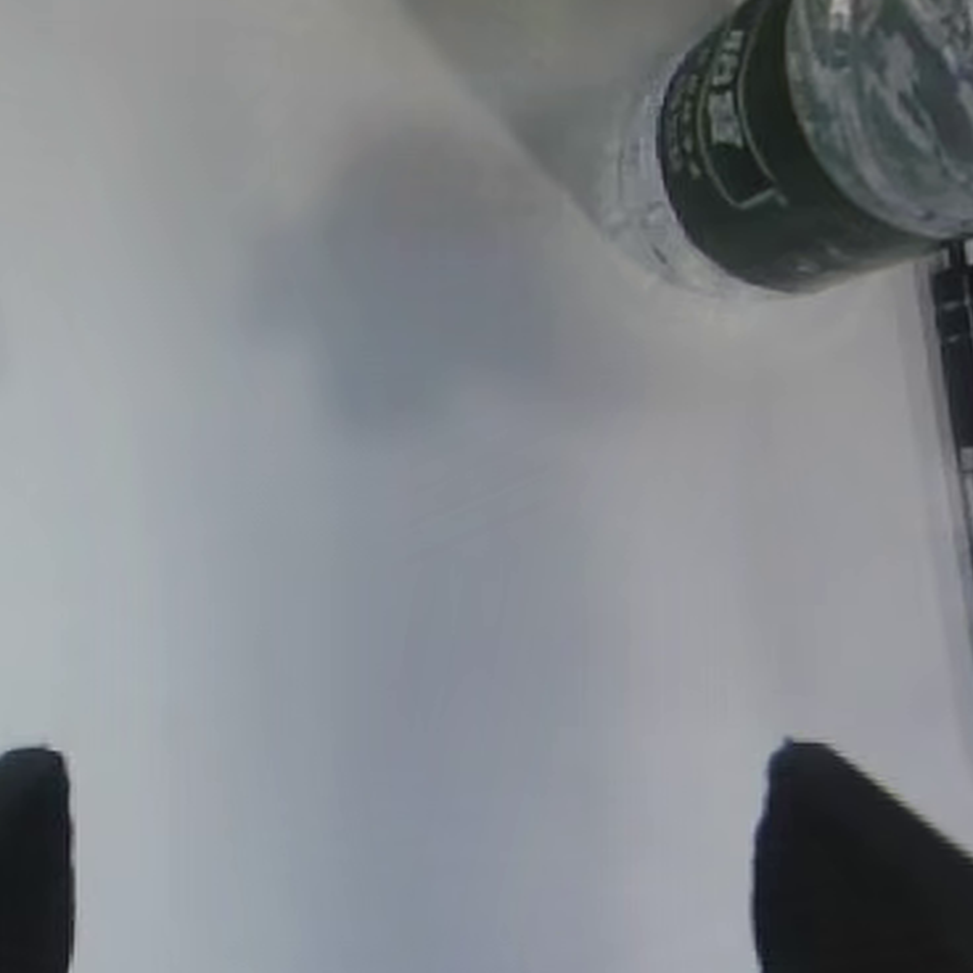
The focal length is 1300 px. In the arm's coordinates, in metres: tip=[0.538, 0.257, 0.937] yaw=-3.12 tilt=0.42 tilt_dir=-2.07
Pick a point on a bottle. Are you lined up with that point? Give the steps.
Bottle: pixel (868, 144)
Where the gripper would land: (239, 639)
Gap right in the image ≈ 0.084 m
Gap up in the image ≈ 0.086 m
Image right, in the arm's axes = (cos(yaw), sin(yaw)) = (cos(-3.12), sin(-3.12)) = (-1.000, -0.022)
Image up, in the arm's axes = (-sin(yaw), cos(yaw)) = (0.022, -1.000)
Move = gap right × image right + gap up × image up = 0.084 × (-1.000, -0.022) + 0.086 × (0.022, -1.000) = (-0.082, -0.088) m
Goal = tip + move = (0.538, 0.257) + (-0.082, -0.088) = (0.456, 0.169) m
Length of the move = √((-0.082)² + (-0.088)²) = 0.120 m
Lined up (within 0.02 m)? 0.120 ≥ 0.02, so no
